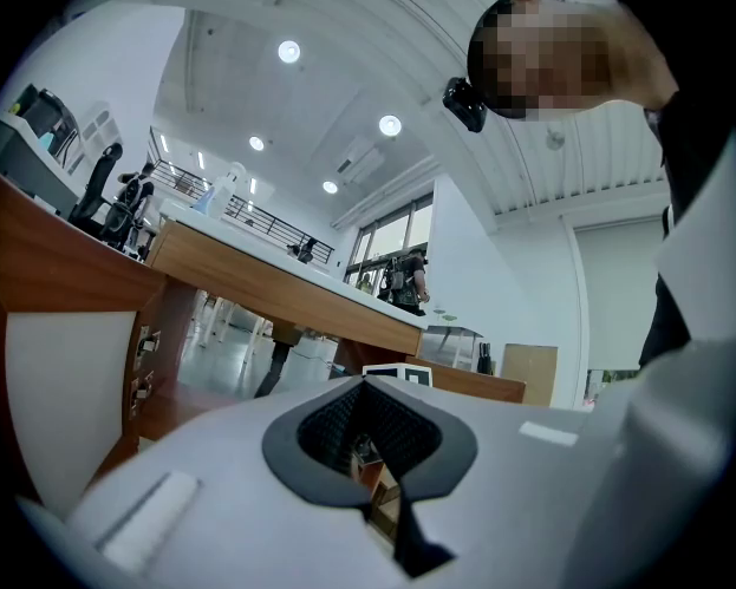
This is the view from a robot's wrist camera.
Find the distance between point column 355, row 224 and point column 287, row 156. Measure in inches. approximately 138.0 inches
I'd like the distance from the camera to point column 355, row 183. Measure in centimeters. approximately 549.7 centimeters
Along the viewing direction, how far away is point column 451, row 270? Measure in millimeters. approximately 2748 millimeters
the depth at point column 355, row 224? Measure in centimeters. approximately 661.1 centimeters
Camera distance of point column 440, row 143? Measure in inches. approximately 55.2 inches
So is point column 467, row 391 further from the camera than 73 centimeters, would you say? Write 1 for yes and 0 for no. 0
